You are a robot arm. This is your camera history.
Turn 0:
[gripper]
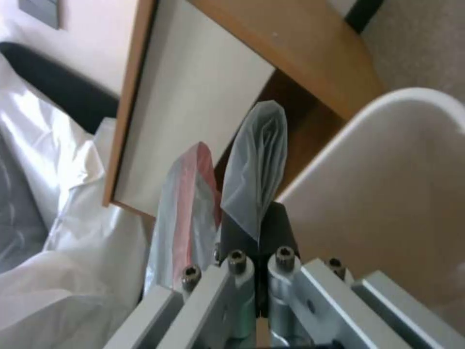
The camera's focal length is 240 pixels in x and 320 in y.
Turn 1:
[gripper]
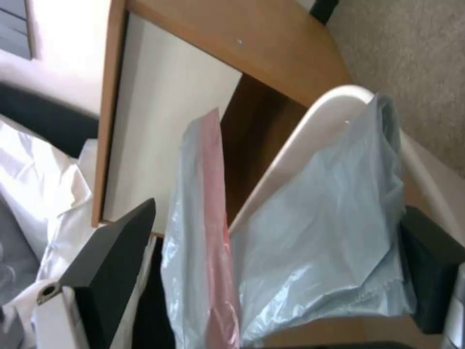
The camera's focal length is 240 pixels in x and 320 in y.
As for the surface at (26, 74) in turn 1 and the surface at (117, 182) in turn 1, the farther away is the surface at (26, 74) in turn 1.
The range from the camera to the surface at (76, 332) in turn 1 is 7 cm.
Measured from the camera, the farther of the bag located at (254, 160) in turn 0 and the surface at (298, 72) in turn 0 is the surface at (298, 72) in turn 0.
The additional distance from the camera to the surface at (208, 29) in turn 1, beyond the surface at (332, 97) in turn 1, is 14 cm.
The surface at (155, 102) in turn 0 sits 33 cm from the camera.
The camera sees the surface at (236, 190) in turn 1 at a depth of 73 cm.
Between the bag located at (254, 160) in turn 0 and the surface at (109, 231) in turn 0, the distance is 52 cm.
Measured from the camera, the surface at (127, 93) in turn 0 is 30 cm away.
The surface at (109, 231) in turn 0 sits 54 cm from the camera.
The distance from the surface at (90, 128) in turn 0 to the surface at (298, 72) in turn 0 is 67 cm.
